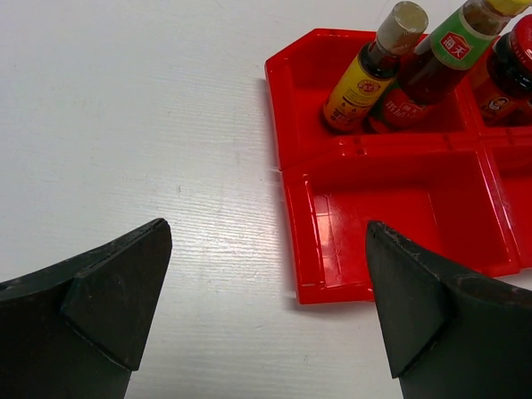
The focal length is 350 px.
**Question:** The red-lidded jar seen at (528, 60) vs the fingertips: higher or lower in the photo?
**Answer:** higher

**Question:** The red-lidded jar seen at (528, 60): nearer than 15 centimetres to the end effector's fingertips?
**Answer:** no

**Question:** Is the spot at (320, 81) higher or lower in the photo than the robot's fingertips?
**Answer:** higher

